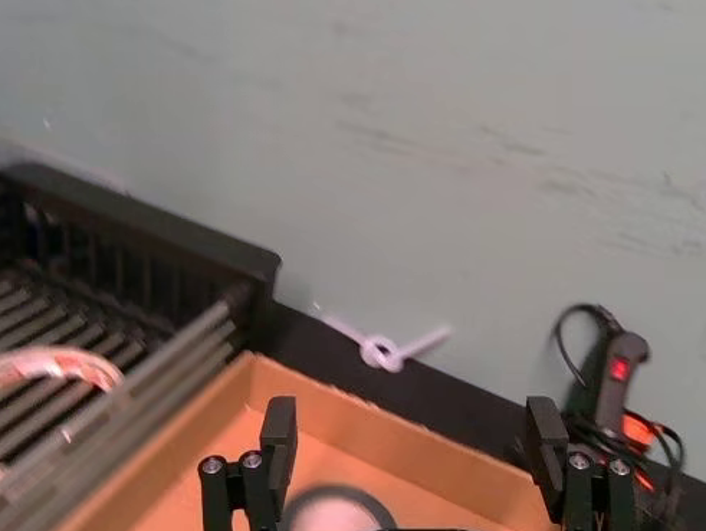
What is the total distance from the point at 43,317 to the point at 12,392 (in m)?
0.076

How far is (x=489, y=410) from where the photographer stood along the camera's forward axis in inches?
15.51

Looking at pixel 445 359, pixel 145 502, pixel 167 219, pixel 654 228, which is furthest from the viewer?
pixel 445 359

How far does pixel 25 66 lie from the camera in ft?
1.682

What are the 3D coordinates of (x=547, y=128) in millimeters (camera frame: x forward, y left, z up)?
(323, -114, 80)

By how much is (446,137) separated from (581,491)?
0.252m

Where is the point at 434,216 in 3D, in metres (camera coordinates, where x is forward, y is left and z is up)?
(0.379, -0.055, 0.033)

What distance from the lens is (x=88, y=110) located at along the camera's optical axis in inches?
19.55

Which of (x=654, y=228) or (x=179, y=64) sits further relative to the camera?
(x=179, y=64)

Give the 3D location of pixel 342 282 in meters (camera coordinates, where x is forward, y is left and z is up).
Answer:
(0.436, 0.007, -0.013)

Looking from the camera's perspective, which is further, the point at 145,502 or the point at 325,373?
the point at 325,373

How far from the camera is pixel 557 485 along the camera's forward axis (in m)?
0.150

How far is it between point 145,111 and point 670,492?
45.1 cm

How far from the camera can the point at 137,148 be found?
485mm

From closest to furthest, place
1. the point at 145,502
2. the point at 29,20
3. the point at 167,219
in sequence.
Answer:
the point at 145,502 < the point at 167,219 < the point at 29,20

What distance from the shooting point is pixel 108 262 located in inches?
15.99

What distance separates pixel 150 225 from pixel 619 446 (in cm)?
30.8

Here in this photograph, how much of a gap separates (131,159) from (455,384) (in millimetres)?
327

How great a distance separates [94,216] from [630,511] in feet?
1.131

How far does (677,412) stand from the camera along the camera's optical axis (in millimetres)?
350

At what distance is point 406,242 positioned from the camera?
0.396 m

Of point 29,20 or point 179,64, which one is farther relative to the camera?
point 29,20

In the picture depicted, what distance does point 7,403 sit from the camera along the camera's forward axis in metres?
0.328
